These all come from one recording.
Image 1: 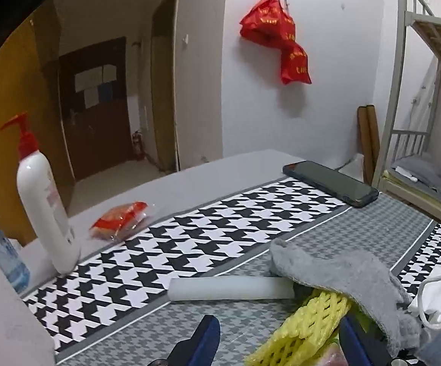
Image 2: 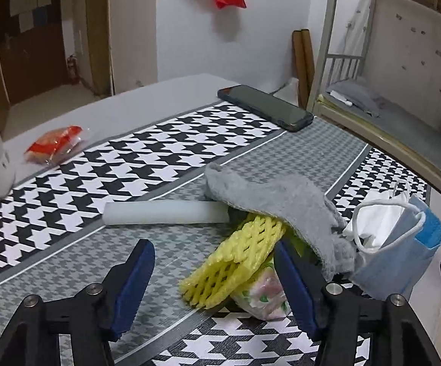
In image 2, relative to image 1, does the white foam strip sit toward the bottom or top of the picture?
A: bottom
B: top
B: top

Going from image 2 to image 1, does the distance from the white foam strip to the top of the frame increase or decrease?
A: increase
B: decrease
A: increase

